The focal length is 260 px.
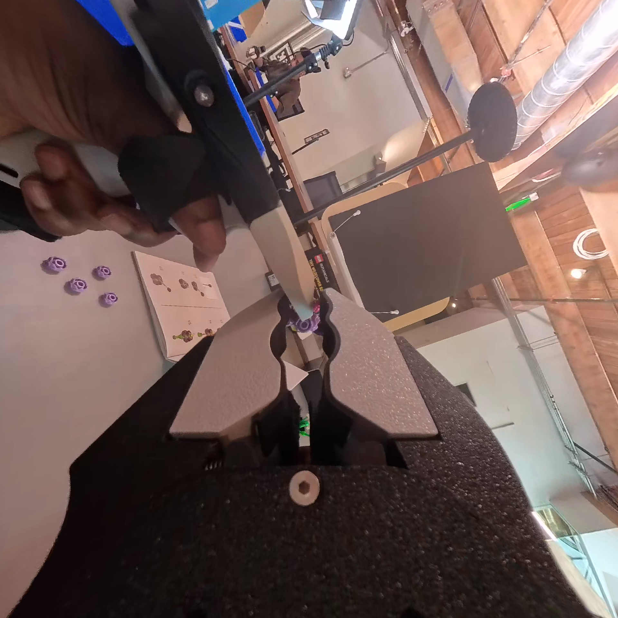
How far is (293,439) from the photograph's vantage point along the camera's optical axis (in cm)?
31.7

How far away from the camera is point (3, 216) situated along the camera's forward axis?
0.378 feet

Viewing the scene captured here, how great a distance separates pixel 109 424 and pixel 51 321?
71 millimetres

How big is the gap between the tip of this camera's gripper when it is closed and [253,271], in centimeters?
37.7

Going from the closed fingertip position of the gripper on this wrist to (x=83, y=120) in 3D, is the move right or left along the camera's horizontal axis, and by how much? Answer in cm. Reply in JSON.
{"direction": "left", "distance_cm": 7.5}

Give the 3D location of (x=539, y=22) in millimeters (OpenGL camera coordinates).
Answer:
(2175, 2700, -2442)

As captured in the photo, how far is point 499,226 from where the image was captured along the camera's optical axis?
0.66 metres

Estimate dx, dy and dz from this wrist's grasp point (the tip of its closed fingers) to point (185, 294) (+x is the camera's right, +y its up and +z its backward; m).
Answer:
(-0.131, 0.008, -0.132)

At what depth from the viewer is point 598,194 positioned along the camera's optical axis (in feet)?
7.98

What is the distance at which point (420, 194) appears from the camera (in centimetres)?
64.0

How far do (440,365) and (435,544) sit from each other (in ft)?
16.87

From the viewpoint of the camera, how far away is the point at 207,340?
0.302 feet

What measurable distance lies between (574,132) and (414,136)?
371.0cm

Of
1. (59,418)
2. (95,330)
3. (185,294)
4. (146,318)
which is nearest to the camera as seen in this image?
(59,418)

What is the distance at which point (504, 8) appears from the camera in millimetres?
2489

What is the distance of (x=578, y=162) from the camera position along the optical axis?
7.156 ft

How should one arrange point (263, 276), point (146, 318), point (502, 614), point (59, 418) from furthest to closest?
point (263, 276) > point (146, 318) > point (59, 418) > point (502, 614)

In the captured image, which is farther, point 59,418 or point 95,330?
point 95,330

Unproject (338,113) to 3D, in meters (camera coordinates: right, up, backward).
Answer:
(0.527, 3.529, -4.687)

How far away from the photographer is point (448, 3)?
2782mm

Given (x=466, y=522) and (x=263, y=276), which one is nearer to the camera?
(x=466, y=522)

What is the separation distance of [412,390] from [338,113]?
5850mm

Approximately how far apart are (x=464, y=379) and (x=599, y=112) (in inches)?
156.00

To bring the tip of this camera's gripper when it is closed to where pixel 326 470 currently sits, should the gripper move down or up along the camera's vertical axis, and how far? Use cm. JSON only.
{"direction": "down", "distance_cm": 4.1}

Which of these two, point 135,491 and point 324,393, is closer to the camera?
point 135,491

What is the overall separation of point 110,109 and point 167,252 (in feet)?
0.69

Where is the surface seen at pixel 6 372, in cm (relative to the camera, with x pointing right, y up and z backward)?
(-14.9, -3.1, -12.8)
